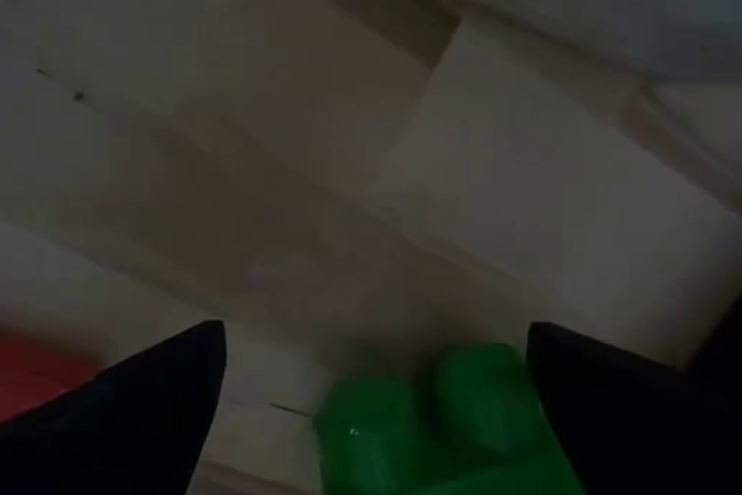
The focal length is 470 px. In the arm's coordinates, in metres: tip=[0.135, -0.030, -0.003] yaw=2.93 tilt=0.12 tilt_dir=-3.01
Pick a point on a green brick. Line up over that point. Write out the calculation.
Green brick: at (439, 428)
Going straight down, the gripper lands at: (373, 318)
Error right in the image ≈ 0.013 m
Error up in the image ≈ -0.021 m
Image right, in the arm's axes = (cos(yaw), sin(yaw)) = (cos(2.93), sin(2.93)) = (-0.978, 0.210)
Image up, in the arm's axes = (-sin(yaw), cos(yaw)) = (-0.210, -0.978)
Move = error right * image right + error up * image up = 0.013 * (-0.978, 0.210) + (-0.021) * (-0.210, -0.978) = (-0.008, 0.023) m
Goal = tip + move = (0.135, -0.030) + (-0.008, 0.023) = (0.127, -0.007) m
Length of the move = sqrt((-0.008)^2 + 0.023^2) = 0.024 m
Lined up to begin with (within 0.02 m)? 0.024 >= 0.02, so no
